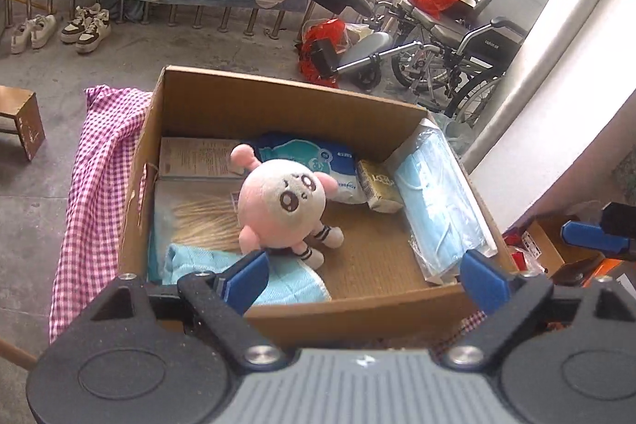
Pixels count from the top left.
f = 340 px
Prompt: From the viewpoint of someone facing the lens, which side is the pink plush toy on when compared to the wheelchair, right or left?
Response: Right.

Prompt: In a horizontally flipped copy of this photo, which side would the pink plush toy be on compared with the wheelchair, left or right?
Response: Right.

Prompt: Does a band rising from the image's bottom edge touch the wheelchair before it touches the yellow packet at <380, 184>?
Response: No.

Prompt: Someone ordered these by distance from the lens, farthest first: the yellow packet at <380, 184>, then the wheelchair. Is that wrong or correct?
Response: Wrong.

